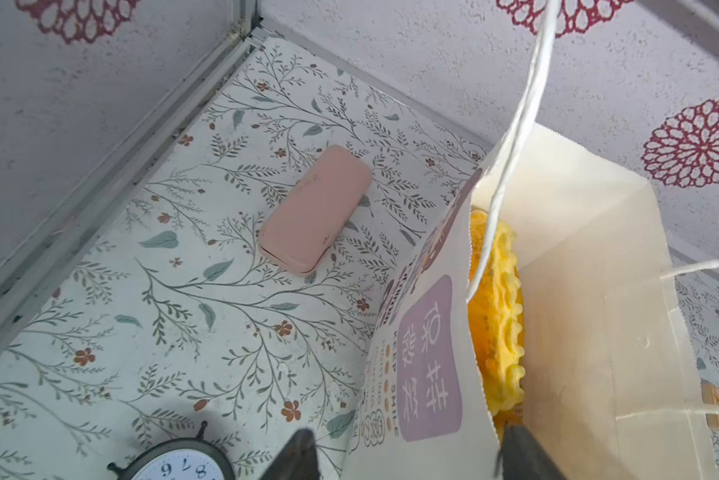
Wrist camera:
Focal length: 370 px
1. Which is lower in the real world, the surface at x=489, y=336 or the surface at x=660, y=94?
surface at x=489, y=336
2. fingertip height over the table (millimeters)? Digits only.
307
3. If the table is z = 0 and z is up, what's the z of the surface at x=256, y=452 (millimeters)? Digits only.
0
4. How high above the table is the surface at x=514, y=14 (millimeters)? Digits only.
174
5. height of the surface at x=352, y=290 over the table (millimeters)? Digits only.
0
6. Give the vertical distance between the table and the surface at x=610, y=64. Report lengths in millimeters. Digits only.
188
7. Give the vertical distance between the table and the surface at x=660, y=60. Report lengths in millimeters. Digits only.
225
